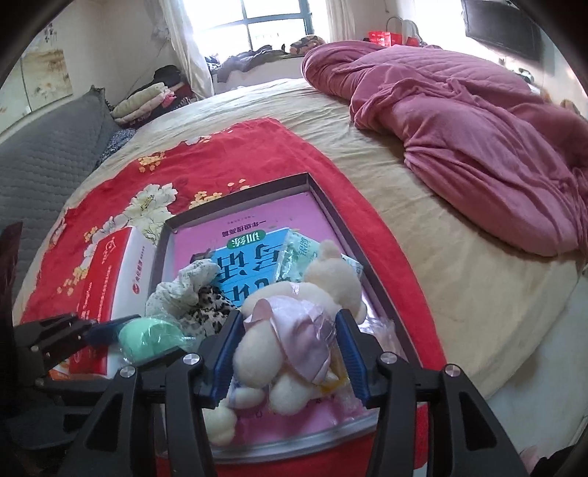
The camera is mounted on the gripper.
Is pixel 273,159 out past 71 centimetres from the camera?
no
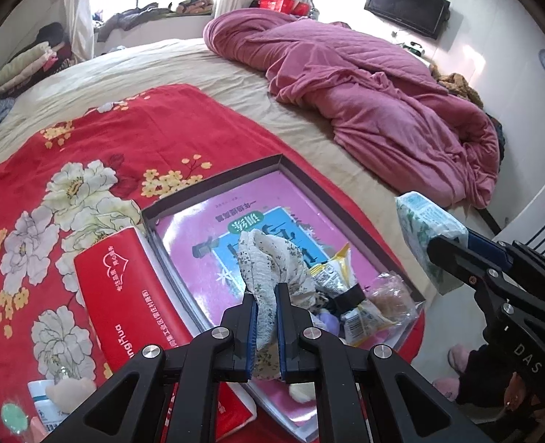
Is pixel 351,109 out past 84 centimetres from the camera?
no
